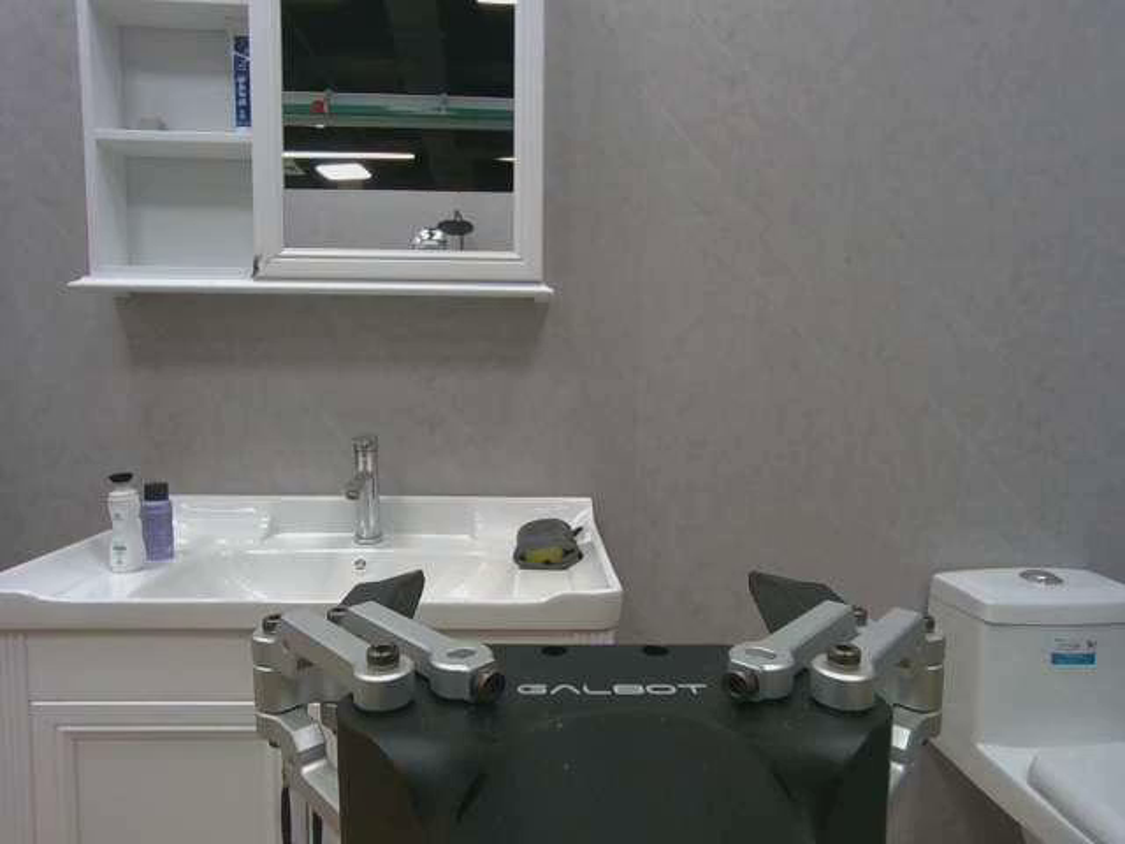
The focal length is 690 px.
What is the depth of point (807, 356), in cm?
128.9
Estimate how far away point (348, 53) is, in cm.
111.3
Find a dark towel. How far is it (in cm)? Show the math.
Position in the image: (547, 545)
Opposite edges: (515, 544), (577, 544)
Size in the image = 577 - 515 = 62 px
Physical size: about 9.8 cm
Depth = focal length * physical size / size in the image = 690 * 9.8 / 62 = 109.1 cm
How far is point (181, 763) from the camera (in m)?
0.832
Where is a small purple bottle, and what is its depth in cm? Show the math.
Position in the image: (157, 521)
Opposite edges: (157, 482), (157, 561)
Size in the image = 561 - 482 = 79 px
Physical size: about 12.3 cm
Depth = focal length * physical size / size in the image = 690 * 12.3 / 79 = 107.4 cm
